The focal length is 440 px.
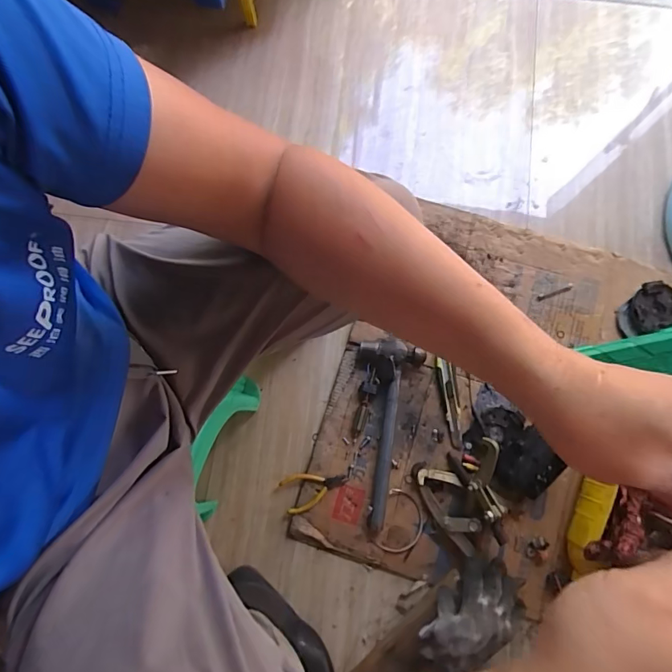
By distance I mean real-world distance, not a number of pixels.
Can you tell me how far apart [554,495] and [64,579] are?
76.3 cm

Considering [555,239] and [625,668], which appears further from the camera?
[555,239]

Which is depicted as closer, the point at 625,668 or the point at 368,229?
the point at 625,668

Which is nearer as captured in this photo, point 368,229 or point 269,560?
point 368,229

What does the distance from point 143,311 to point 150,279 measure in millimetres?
37

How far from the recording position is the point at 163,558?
411mm

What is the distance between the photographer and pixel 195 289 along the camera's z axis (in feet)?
1.381

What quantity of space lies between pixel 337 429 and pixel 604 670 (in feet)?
2.096

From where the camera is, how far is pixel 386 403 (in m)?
0.789

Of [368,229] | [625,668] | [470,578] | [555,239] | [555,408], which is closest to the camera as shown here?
[625,668]

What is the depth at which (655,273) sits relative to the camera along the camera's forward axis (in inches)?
34.74

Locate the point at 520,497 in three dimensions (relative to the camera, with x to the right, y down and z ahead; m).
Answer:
(0.319, 0.279, 0.759)

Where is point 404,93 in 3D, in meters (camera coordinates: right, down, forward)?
(0.151, -0.532, 0.966)

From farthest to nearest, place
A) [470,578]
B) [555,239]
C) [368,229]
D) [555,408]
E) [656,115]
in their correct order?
[656,115], [555,239], [470,578], [368,229], [555,408]

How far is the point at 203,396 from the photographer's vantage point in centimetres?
49.2

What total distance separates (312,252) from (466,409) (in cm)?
60.9

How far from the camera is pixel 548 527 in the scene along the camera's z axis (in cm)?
77.8

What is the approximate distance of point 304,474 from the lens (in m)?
0.786

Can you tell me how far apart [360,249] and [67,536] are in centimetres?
35.9

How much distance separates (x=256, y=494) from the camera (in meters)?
0.782

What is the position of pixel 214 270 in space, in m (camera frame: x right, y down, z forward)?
(-0.111, -0.060, 0.404)

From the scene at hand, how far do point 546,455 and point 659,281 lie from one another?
41.8 cm

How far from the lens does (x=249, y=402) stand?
0.771 metres
